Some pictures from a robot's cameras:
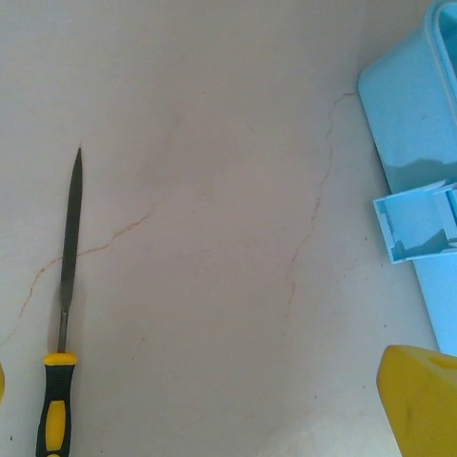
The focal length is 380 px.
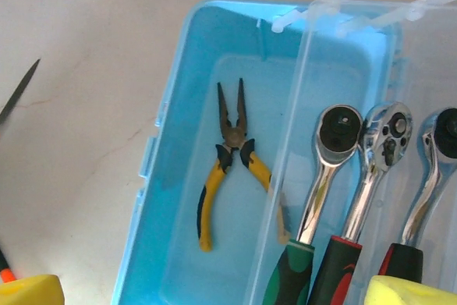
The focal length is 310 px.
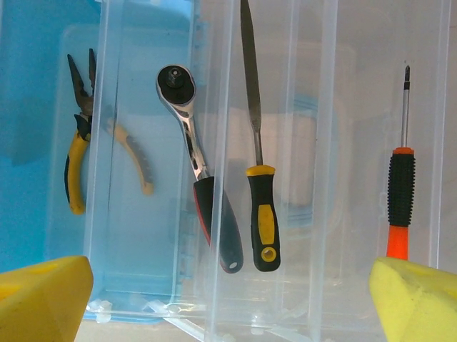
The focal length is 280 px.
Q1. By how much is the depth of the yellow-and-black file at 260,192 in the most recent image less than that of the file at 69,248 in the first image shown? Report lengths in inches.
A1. 1.9 inches

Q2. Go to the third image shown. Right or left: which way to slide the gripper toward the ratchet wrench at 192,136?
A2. left

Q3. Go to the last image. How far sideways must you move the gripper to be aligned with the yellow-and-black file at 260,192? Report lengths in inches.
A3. right by 0.7 inches

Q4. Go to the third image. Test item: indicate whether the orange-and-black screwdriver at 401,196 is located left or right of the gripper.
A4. right

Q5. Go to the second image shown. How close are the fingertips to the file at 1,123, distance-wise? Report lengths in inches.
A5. roughly 15.1 inches

